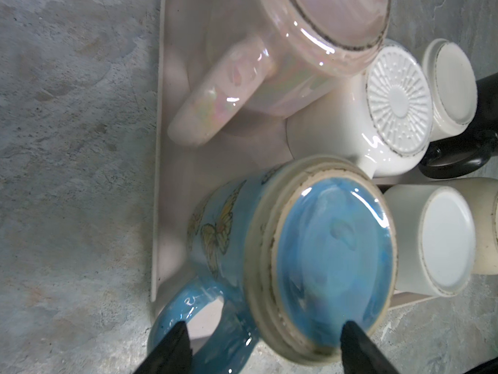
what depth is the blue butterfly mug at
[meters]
0.090
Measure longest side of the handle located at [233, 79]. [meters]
0.061
